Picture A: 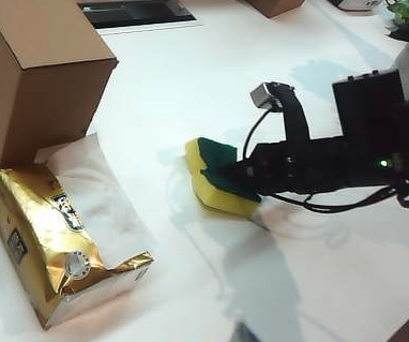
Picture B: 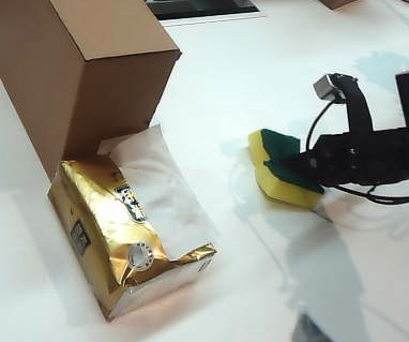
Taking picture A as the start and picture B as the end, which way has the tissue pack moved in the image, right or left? right
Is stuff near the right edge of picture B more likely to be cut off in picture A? no
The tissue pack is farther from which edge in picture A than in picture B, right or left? right
